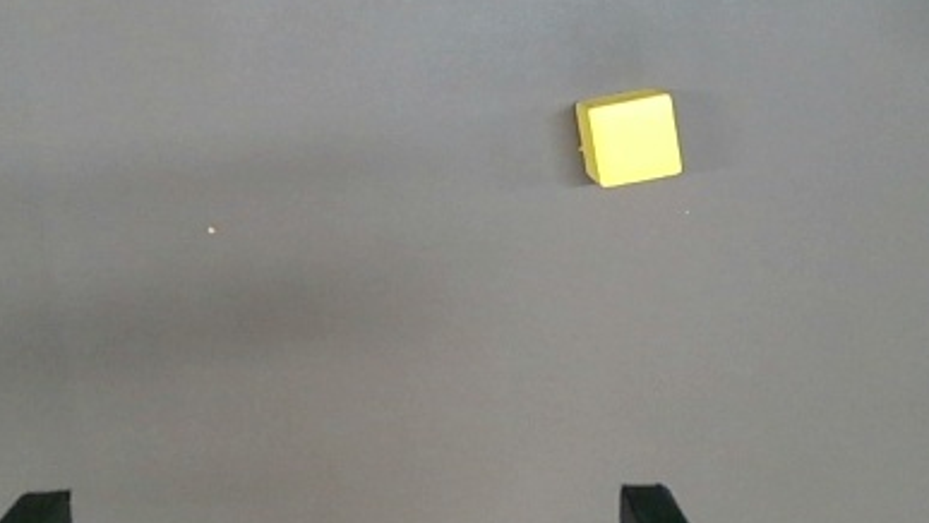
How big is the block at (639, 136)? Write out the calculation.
Actual span ≈ 5.7 cm
Edge pixels: (581, 146), (678, 130)
Apparent span = √((678 − 581)² + (146 − 130)²) = 98 px
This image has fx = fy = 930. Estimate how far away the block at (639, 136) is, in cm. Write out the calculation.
Depth = focal length × actual span / apparent span = 930 × 5.7 / 98 = 54.1 cm
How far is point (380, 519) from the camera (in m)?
0.630
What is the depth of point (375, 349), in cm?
61.3
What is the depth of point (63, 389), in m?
0.620
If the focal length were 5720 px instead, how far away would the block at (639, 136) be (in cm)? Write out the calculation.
Depth = focal length × actual span / apparent span = 5720 × 5.7 / 98 = 332.7 cm
